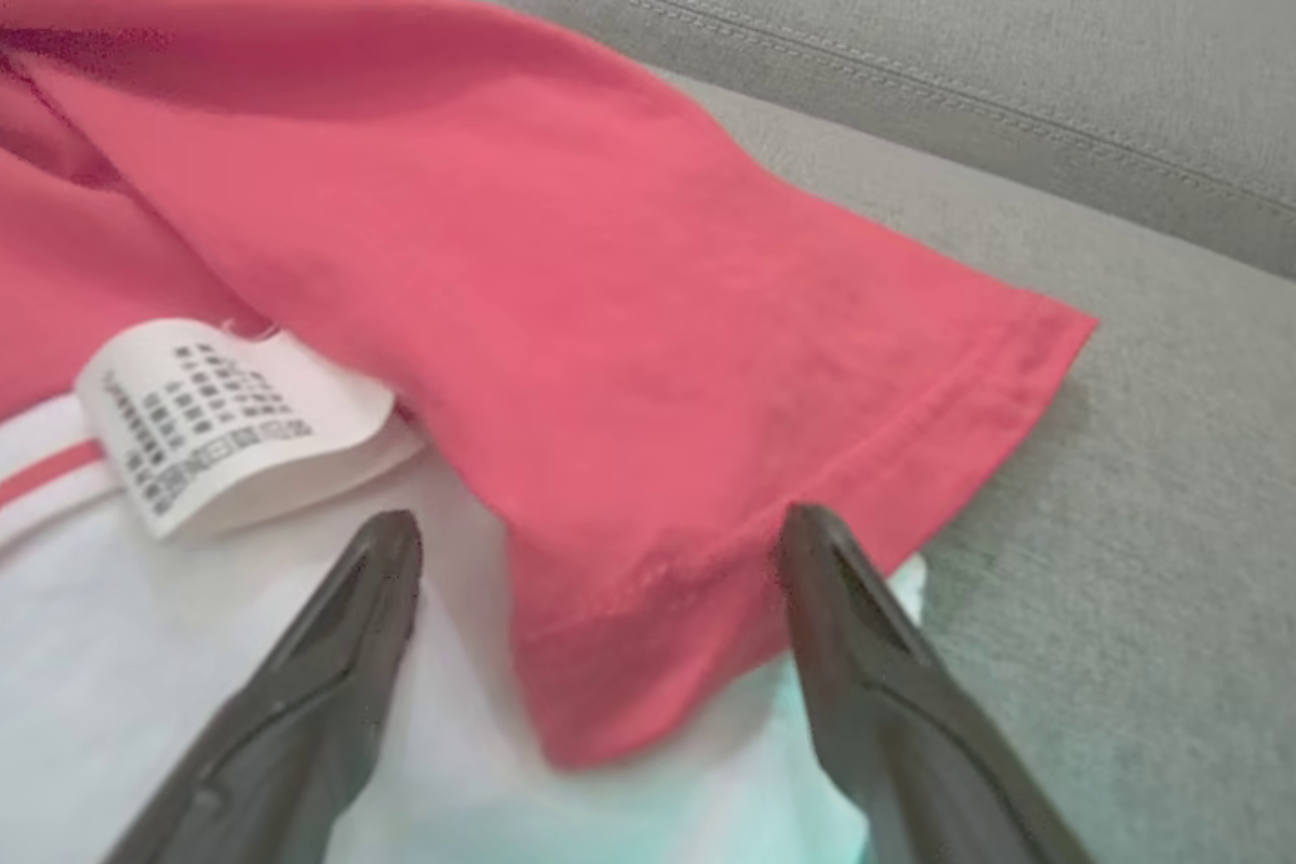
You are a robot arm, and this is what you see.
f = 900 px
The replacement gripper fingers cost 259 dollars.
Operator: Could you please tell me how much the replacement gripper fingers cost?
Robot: 259 dollars
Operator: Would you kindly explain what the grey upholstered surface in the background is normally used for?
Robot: It is normally used for sitting or resting on.
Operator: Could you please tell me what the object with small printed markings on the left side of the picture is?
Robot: A white clothing label
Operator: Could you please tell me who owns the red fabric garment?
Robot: Sorry, I can't tell from the photo.
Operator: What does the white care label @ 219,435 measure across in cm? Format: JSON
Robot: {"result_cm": 2.9}
